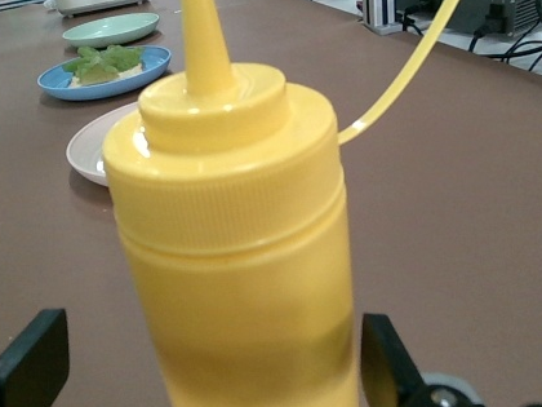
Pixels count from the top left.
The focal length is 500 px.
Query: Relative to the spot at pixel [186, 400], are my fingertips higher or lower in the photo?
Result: higher
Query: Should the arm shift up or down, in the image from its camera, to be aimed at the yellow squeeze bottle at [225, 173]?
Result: up
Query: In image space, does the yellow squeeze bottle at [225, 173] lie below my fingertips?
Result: no
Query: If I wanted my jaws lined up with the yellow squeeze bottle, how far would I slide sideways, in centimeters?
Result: right 0.5
